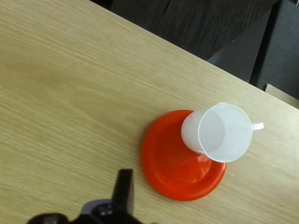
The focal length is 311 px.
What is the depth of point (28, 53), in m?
0.41
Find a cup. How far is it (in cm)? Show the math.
Position in the image: (219, 131)
Endpoints: (202, 154), (236, 105)
Size in the image = √((236 − 202)² + (154 − 105)²) = 60 px
Real size ≈ 7.6 cm
Depth = focal length × real size / size in the image = 311 × 7.6 / 60 = 39.4 cm
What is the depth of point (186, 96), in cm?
48.2
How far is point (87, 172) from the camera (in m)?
0.42
